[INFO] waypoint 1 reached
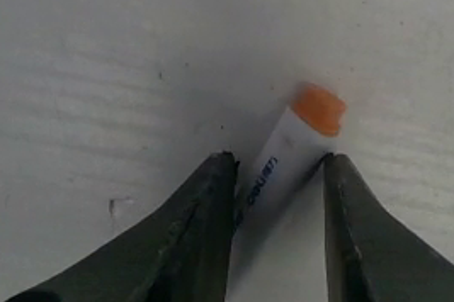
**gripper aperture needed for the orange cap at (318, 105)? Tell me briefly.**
Probably around 1.2 cm.

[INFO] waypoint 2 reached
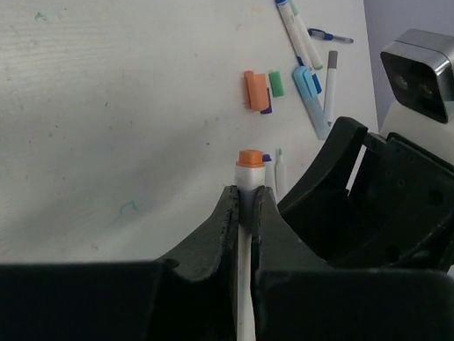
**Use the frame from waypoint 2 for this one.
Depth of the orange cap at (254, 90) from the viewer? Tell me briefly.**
Approximately 37.3 cm.

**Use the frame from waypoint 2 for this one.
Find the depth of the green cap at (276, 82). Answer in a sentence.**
It's about 41.8 cm away.

